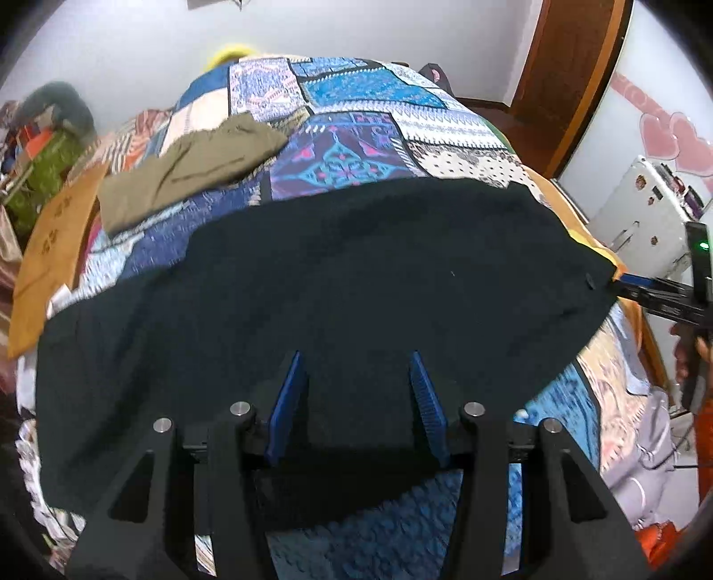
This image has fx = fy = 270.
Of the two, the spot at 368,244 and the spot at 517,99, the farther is the spot at 517,99.
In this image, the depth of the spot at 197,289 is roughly 0.182 metres.
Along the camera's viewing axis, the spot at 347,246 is 0.191 metres out.
